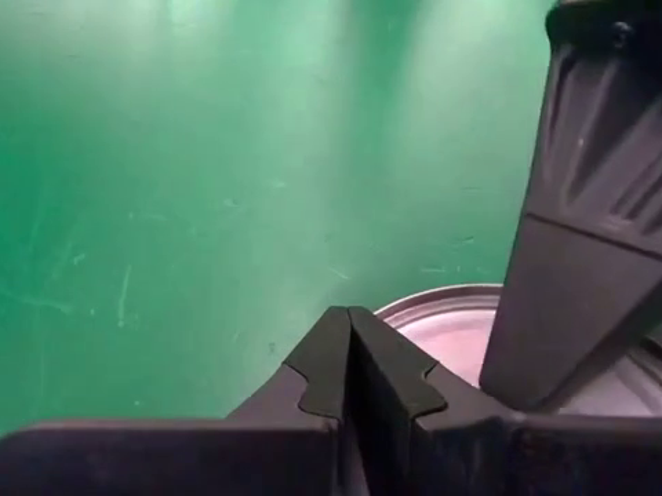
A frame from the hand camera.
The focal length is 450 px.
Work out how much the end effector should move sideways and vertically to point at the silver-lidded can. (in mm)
61 right and 2 down

